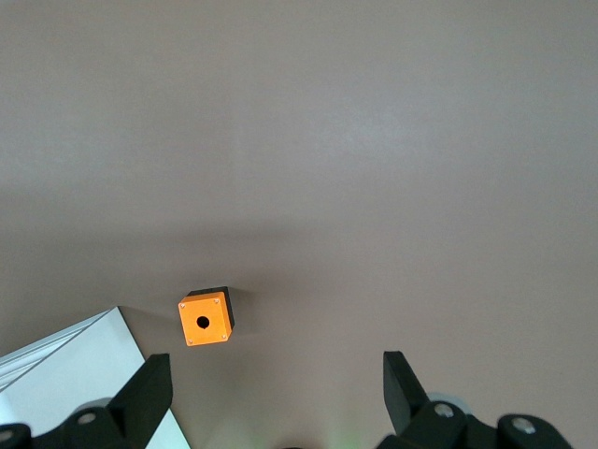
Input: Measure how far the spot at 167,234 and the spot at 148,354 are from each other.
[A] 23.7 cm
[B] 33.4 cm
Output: [A] 23.7 cm
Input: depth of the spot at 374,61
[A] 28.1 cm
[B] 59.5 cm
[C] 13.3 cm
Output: [B] 59.5 cm
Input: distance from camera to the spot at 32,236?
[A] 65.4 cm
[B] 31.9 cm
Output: [A] 65.4 cm
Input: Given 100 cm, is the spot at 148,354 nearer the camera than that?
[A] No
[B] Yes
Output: [B] Yes
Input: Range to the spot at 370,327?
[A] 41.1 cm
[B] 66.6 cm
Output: [B] 66.6 cm
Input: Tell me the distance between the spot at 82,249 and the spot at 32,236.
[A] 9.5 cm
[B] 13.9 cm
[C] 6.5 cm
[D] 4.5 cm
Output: [A] 9.5 cm
